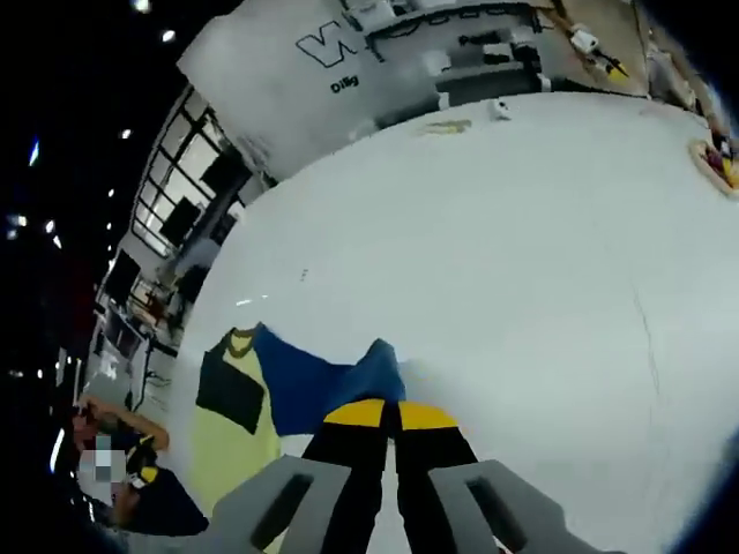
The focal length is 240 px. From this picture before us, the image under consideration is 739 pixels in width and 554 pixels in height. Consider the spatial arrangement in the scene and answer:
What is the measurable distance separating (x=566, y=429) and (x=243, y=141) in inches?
117.02

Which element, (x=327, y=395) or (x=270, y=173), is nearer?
(x=327, y=395)

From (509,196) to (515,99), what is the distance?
503mm

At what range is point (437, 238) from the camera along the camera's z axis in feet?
1.116

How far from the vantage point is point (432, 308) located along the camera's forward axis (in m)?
0.284

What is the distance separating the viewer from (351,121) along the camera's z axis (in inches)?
81.84

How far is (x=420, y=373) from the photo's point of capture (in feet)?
0.817

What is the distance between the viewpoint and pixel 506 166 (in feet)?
1.146

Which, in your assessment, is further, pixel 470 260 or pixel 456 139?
pixel 456 139

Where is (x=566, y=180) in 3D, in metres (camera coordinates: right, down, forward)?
(0.288, -0.169, 0.273)

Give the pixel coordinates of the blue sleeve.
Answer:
[367, 373]

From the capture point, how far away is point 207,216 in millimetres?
2221

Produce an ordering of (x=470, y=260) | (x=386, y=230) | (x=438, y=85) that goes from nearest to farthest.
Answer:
(x=470, y=260), (x=386, y=230), (x=438, y=85)

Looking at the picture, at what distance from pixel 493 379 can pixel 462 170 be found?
36.3 centimetres

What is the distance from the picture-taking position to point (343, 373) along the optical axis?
288mm

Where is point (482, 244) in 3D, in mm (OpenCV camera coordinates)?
(131, -58, 296)

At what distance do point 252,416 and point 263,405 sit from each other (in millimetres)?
39

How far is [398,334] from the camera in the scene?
0.947 ft
